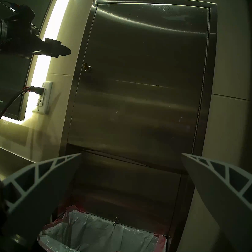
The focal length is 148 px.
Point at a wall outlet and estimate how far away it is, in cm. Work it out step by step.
Position in the image: (44, 96)
Edge pixels: (39, 113), (49, 81)
Apparent size = √((49 - 39)² + (113 - 81)²) = 34 px
True size ≈ 12.0 cm
Depth = focal length · true size / apparent size = 148 · 12.0 / 34 = 52.2 cm
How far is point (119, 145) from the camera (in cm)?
44.4
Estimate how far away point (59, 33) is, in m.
0.524
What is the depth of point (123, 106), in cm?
44.7
